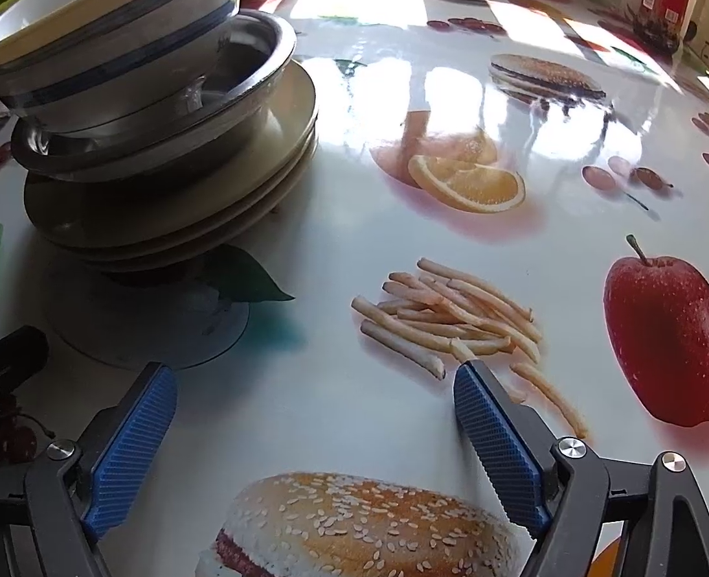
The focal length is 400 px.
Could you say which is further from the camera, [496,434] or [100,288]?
[100,288]

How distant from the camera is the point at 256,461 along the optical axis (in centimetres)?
11.1

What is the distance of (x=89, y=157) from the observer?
98 mm

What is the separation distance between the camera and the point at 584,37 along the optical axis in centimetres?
28.5

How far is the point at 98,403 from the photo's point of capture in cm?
11.8

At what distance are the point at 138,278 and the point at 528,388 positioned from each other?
0.15 m

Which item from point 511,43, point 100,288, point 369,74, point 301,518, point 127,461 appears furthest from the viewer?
point 511,43

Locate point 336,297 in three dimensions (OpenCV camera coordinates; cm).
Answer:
(-0.6, 0.3, 14.2)

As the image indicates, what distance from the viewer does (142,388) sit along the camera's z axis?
0.304 ft

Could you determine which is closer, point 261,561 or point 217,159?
point 261,561

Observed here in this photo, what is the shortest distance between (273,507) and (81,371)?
8.9 centimetres

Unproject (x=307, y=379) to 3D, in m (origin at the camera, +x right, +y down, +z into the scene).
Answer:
(-0.015, 0.029, 0.126)

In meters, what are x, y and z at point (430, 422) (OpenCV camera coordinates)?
(0.024, 0.042, 0.118)

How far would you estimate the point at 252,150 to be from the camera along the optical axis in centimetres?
13.7

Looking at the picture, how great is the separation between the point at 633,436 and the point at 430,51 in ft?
0.85

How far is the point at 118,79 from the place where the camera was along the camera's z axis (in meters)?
0.09

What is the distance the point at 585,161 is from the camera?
0.18m

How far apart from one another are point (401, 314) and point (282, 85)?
11.7 centimetres

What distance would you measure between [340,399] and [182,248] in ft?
0.25

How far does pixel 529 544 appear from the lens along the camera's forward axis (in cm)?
9.5

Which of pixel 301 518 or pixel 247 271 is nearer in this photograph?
pixel 301 518

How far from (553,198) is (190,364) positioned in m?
0.17

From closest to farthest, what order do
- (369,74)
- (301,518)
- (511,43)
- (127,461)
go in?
(127,461) → (301,518) → (369,74) → (511,43)
